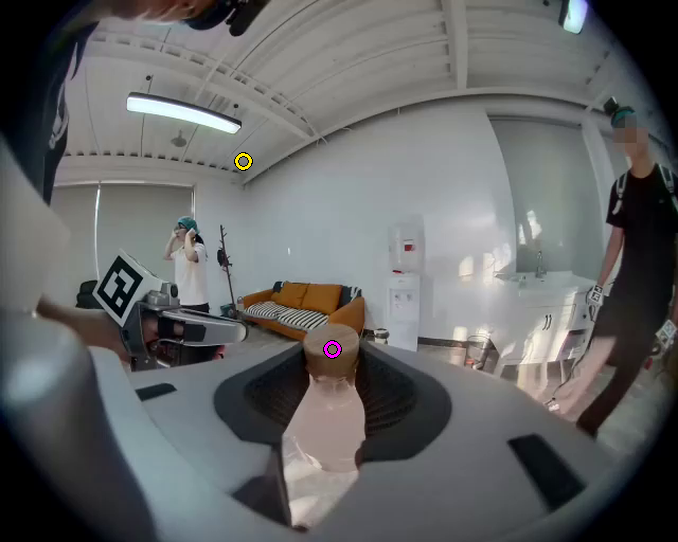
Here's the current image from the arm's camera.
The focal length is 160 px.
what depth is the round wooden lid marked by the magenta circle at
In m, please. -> 0.08 meters
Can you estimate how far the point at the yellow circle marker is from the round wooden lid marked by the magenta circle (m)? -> 3.55 meters
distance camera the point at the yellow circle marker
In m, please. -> 2.47 meters
